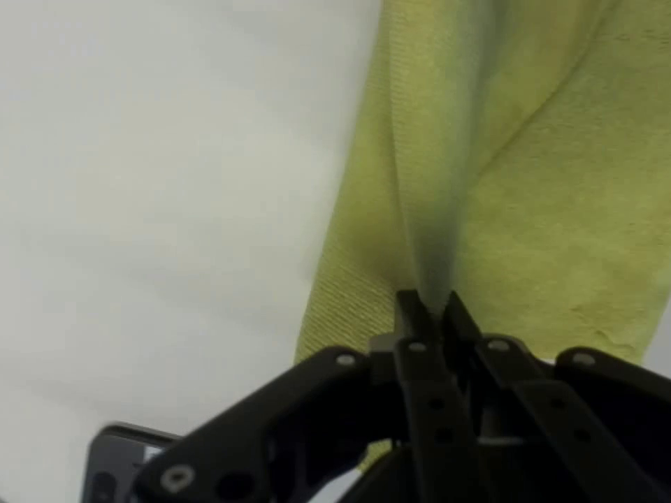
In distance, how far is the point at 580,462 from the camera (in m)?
0.081

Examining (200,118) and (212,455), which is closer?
(212,455)

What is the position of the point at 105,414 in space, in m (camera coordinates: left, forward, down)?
(0.126, 0.281, 0.090)

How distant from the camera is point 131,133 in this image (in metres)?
0.233

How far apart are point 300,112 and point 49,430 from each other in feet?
0.740

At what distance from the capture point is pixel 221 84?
224mm

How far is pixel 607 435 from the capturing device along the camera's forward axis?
89mm

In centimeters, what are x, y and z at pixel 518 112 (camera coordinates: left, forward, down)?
(-5.8, 16.1, -4.4)

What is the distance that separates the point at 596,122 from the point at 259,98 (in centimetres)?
13.4

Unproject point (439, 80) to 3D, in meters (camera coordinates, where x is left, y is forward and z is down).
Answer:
(-0.030, 0.147, -0.049)

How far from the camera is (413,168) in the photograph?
6.01 inches

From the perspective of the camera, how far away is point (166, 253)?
0.249 meters

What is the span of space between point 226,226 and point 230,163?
0.029 meters

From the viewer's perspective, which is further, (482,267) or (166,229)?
(166,229)

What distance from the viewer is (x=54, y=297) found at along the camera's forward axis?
0.261 metres

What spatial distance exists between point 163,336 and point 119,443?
0.069 meters

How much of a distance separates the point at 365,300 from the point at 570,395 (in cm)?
7.9

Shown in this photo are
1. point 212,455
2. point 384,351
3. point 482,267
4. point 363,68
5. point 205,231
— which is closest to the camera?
point 212,455

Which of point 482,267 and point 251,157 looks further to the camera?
point 251,157

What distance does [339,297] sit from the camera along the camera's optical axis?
172mm

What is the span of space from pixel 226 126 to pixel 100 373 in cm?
15.0

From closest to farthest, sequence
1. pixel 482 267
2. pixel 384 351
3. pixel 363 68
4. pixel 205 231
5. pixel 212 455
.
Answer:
pixel 212 455 < pixel 384 351 < pixel 482 267 < pixel 363 68 < pixel 205 231

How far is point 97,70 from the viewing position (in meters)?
0.225
